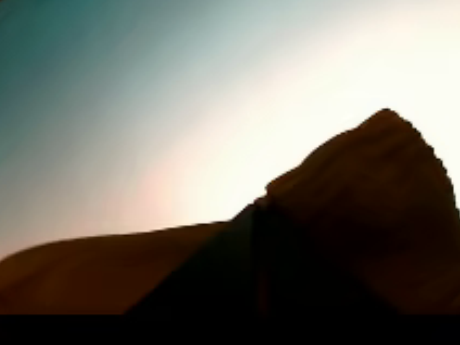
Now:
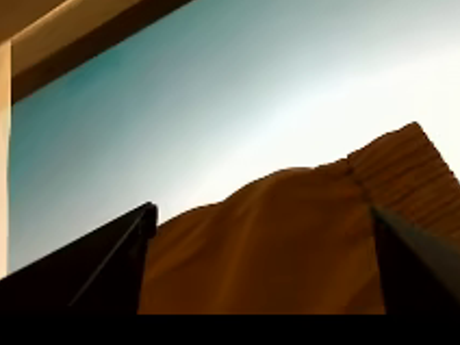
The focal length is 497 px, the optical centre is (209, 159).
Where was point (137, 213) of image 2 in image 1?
on the gripper
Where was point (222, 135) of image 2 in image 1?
[172, 46]
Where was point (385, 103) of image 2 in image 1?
[318, 12]
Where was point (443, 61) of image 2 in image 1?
out of view
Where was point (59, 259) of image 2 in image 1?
on the gripper
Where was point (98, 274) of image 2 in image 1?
on the gripper
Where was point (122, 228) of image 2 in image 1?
on the gripper
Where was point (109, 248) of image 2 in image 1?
on the gripper
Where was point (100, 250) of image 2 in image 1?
on the gripper
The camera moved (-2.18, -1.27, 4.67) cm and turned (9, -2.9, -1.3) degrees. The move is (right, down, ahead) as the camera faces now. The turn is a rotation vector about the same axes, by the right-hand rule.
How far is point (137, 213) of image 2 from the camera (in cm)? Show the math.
In image 1: it moves with the camera, so can't triangulate
Depth ≈ 15.6 cm
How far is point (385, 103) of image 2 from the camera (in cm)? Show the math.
In image 1: (318, 12)
Lens distortion: small
With the camera's turn undone = (318, 12) rotated by (-9, 2.9, 1.3) degrees = (343, 95)
Parallax in x = 343 - 385 = -42 px
Pixels from centre = 343 - 209 = 134 px
Depth = (focal length · move right - pixels from centre · move ahead) / parallax = (497 · (-2.18) - 134 · 4.67) / (-42) = (-1083.46 - 625.78) / (-42) = -1709.24 / (-42) = 40.7 cm
